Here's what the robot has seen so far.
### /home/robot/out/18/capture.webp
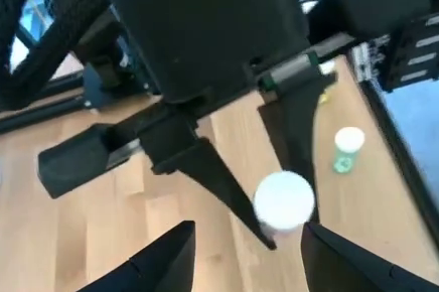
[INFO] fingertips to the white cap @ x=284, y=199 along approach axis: 0.041 meters
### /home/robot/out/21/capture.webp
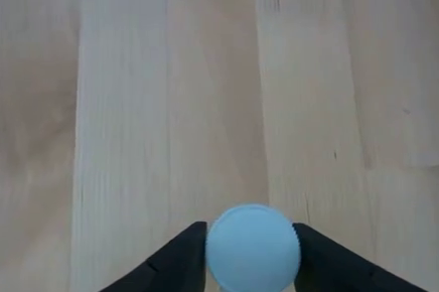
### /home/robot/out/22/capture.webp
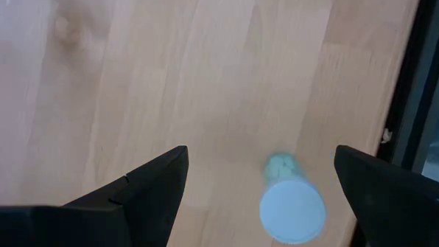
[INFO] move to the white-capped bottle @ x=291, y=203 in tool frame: 0.011 meters right, then 0.009 meters down, then 0.019 meters back
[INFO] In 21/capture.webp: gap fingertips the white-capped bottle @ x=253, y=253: 0.020 meters
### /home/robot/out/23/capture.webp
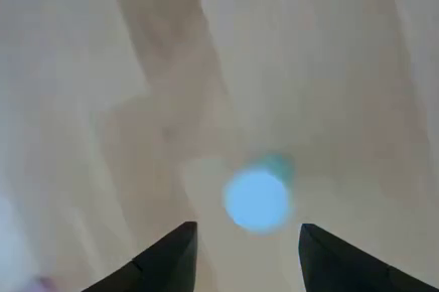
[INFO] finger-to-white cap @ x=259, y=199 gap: 0.027 meters
